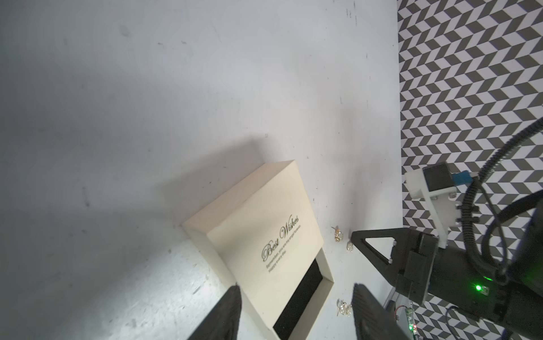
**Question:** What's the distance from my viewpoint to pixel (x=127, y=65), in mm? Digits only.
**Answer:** 97

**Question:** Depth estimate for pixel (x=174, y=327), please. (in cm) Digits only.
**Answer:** 11.5

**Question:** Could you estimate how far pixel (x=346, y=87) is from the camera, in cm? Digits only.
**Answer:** 28.3

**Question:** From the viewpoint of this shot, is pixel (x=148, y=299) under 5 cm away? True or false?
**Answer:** False.

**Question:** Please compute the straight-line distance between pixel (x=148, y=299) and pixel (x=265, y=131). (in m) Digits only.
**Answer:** 0.132

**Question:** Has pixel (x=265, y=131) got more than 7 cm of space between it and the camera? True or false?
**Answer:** True.

